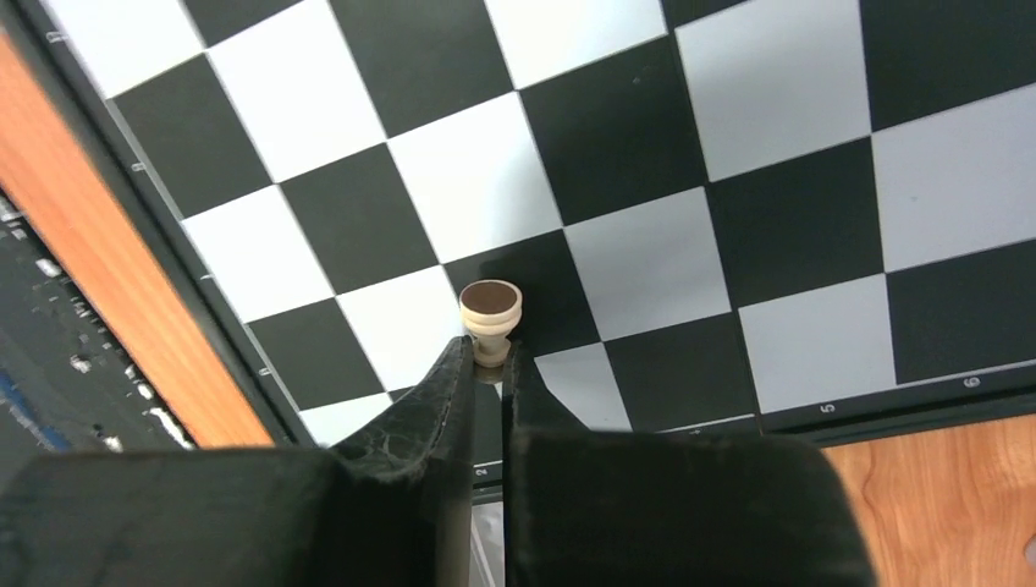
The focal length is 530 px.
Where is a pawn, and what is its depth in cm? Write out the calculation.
Location: (490, 299)
Opposite edges: (463, 324), (517, 324)
Span in the image = 517 - 463 = 54 px
Real span ≈ 1.4 cm
Distance = focal length × real span / span in the image = 530 × 1.4 / 54 = 13.7 cm
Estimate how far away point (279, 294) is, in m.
0.158
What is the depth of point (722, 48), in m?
0.114
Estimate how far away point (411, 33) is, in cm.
12.1
